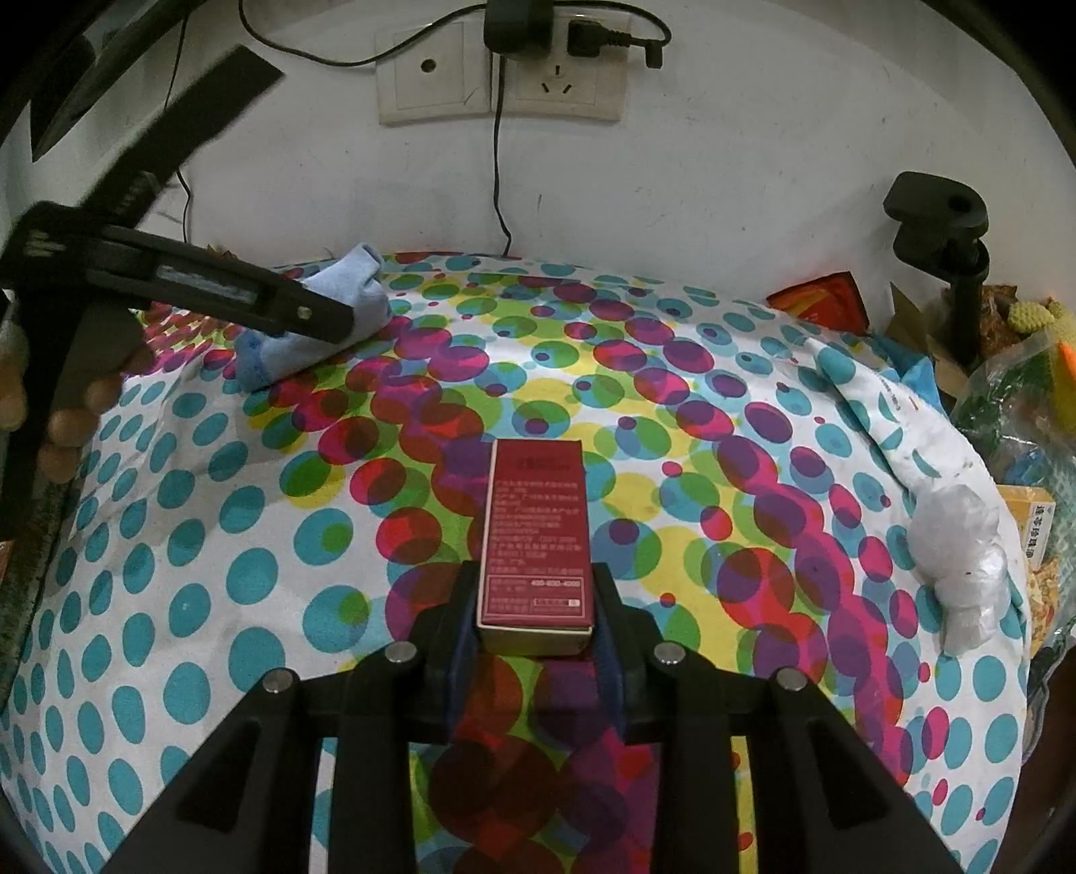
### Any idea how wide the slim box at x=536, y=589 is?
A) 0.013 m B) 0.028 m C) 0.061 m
B

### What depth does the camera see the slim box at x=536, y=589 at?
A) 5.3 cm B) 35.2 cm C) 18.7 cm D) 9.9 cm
D

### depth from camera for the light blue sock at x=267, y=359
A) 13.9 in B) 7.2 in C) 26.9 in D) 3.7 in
B

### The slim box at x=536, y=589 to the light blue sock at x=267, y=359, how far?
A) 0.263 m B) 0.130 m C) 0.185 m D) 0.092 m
C

